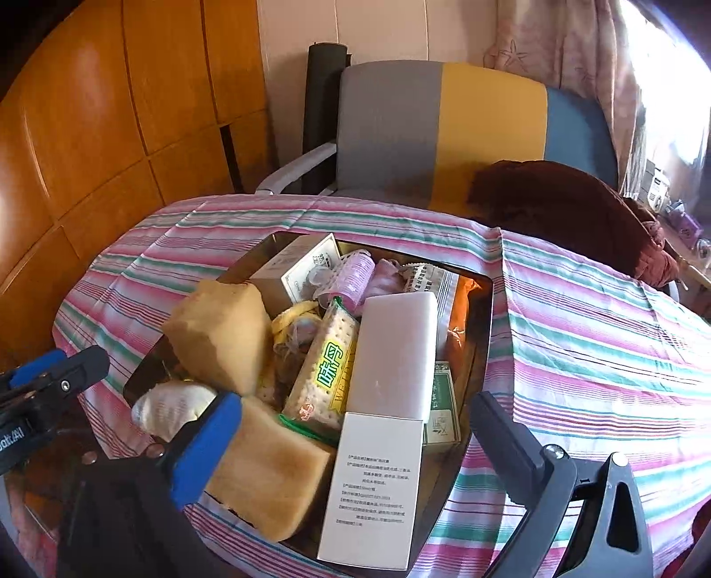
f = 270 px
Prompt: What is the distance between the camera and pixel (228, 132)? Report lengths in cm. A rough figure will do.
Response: About 91 centimeters from the camera.

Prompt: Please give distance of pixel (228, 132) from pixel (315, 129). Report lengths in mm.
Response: Looks like 390 millimeters.

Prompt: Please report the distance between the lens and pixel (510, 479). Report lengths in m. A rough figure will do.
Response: About 0.06 meters.

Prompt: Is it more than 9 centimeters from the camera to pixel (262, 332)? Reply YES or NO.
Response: YES

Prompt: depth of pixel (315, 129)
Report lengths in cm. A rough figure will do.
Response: I'd estimate 93 centimeters.

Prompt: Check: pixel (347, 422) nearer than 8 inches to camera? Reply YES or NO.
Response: YES

